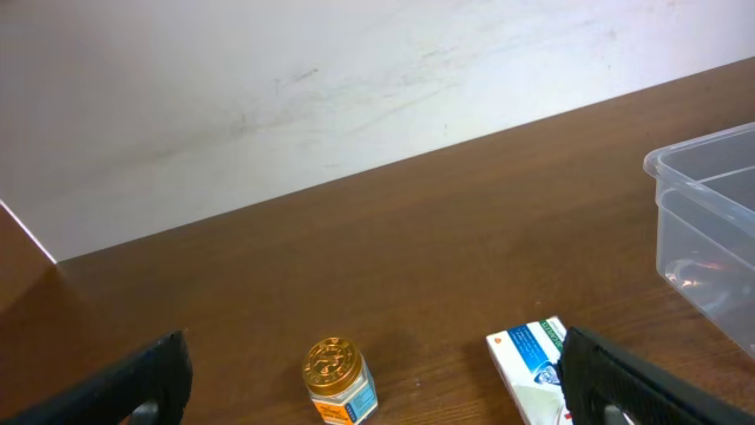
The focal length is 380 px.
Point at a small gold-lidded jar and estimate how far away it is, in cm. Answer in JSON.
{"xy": [339, 381], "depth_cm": 23.4}
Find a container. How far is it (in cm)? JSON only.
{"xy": [701, 169], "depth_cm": 26.7}
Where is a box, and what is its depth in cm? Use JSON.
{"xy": [525, 347], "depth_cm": 24.5}
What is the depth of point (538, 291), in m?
0.318
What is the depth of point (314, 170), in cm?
62.2
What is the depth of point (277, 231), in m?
0.529
